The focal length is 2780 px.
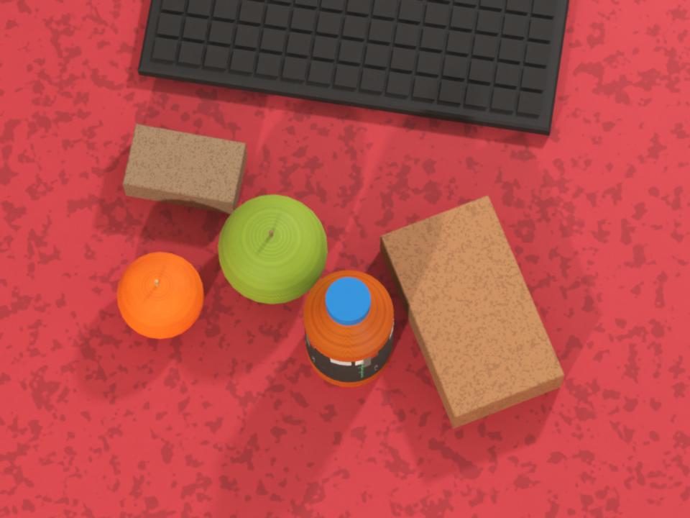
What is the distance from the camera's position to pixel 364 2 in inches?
79.54

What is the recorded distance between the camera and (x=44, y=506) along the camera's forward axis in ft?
6.37

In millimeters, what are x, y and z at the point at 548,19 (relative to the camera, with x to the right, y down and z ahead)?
(147, -173, 2016)

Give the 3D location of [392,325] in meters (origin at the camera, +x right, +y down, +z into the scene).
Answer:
(0.032, 0.045, 1.883)

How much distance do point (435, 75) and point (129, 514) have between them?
384 millimetres

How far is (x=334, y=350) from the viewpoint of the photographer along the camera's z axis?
73.76 inches

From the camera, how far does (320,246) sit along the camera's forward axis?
1935 millimetres

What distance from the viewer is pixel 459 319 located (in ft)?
6.35

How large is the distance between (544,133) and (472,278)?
0.13 m

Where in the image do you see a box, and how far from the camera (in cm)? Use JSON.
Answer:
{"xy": [471, 311], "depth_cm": 193.6}

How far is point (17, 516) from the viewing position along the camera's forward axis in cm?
193.9

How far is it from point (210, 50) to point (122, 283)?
192mm

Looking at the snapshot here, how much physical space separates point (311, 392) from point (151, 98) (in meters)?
0.25

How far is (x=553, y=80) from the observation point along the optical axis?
200.6 centimetres

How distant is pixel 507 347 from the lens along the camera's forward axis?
1.93m
